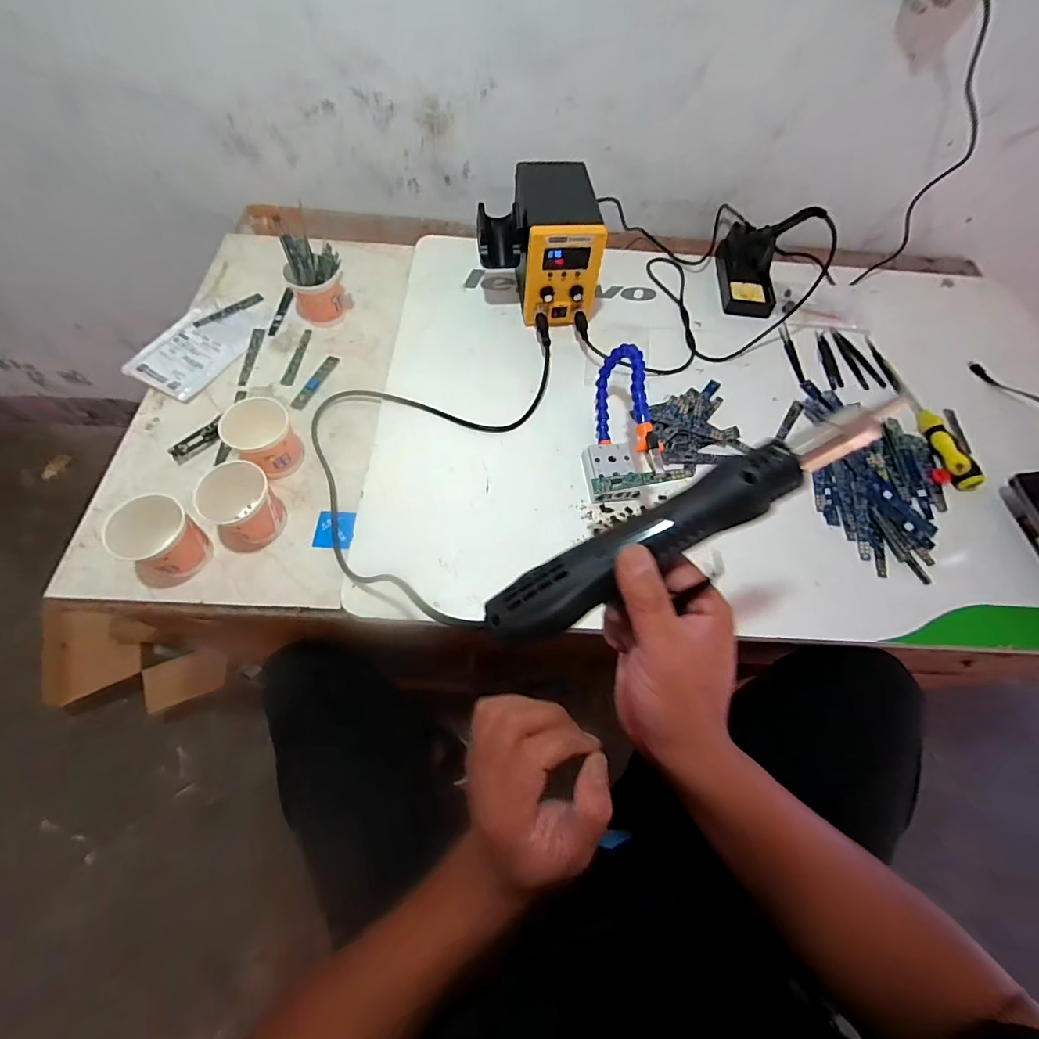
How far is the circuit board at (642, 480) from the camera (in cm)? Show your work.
Endpoints: (591, 488), (692, 475)
Real size ≈ 9.8 cm
Apparent size = √((692 - 591)² + (488 - 475)²) = 102 px
Focal length ≈ 460 px
Depth = focal length × real size / apparent size = 460 × 9.8 / 102 = 44.2 cm
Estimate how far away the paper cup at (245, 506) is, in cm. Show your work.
Endpoints: (211, 468), (273, 541)
Real size ≈ 10.1 cm
Apparent size = √((273 - 211)² + (541 - 468)²) = 96 px
Depth = focal length × real size / apparent size = 460 × 10.1 / 96 = 48.4 cm
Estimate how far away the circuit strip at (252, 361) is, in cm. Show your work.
Endpoints: (261, 328), (240, 387)
Real size ≈ 8.4 cm
Apparent size = √((261 - 240)² + (387 - 328)²) = 63 px
Depth = focal length × real size / apparent size = 460 × 8.4 / 63 = 61.3 cm
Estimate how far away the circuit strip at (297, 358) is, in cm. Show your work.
Endpoints: (311, 330), (284, 386)
Real size ≈ 8.5 cm
Apparent size = √((311 - 284)² + (386 - 330)²) = 62 px
Depth = focal length × real size / apparent size = 460 × 8.5 / 62 = 63.1 cm
